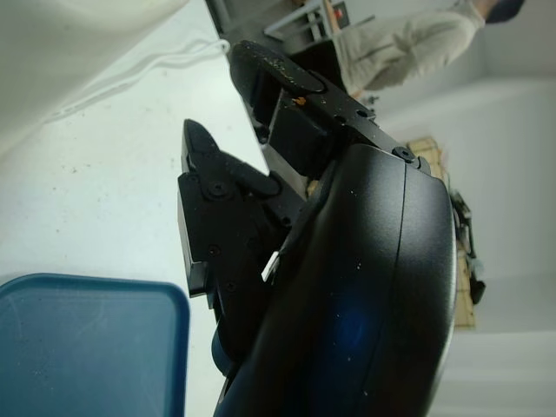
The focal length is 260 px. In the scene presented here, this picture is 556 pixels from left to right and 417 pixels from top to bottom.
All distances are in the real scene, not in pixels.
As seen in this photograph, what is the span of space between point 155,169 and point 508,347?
339.2cm

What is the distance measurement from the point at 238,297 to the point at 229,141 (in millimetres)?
377

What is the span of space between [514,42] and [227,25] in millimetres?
2512

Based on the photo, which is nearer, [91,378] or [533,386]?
[91,378]

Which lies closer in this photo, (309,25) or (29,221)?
(29,221)

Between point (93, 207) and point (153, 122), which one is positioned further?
point (153, 122)

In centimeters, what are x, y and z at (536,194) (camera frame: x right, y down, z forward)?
(236.4, -8.7, 224.6)

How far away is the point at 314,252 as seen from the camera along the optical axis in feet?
0.21

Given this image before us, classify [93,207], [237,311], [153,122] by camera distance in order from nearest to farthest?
[237,311], [93,207], [153,122]

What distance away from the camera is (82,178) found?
21.2 centimetres

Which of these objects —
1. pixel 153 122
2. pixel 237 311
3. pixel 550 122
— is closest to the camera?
pixel 237 311

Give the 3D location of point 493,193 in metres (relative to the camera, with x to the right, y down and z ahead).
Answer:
(2.070, -0.098, 2.374)

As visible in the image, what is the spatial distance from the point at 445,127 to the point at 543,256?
1437 mm

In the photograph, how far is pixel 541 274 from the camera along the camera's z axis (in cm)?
224.3

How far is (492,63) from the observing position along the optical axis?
232.8cm

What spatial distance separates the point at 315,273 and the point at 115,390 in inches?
8.74

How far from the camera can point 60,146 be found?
20.1cm

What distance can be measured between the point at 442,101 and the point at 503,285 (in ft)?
5.96

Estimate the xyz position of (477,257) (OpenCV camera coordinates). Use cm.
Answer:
(196.5, 50.5, 243.8)

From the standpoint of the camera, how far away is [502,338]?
2.35m

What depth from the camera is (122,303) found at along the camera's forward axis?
21.4cm

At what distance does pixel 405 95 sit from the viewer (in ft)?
8.70

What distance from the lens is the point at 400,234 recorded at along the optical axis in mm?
67
